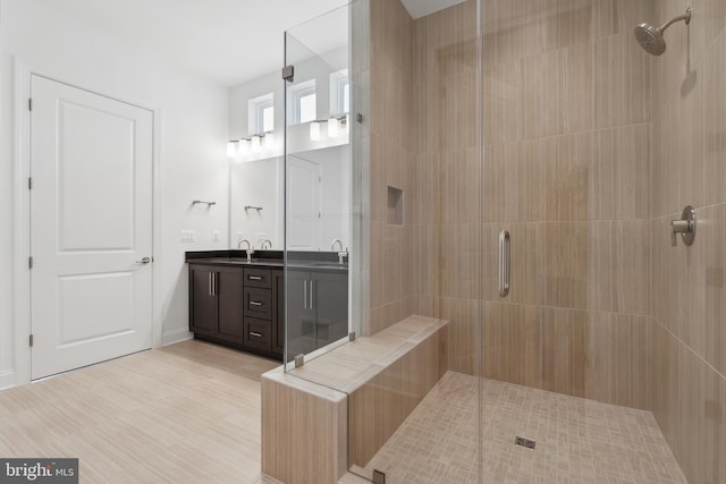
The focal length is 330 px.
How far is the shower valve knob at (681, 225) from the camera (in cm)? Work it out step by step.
Opposite edges: (687, 205), (687, 246)
Real size ~ 14.2 cm
Size in the image = 246 - 205 = 41 px
Distance from the camera = focal length * real size / size in the image = 330 * 14.2 / 41 = 114.3 cm
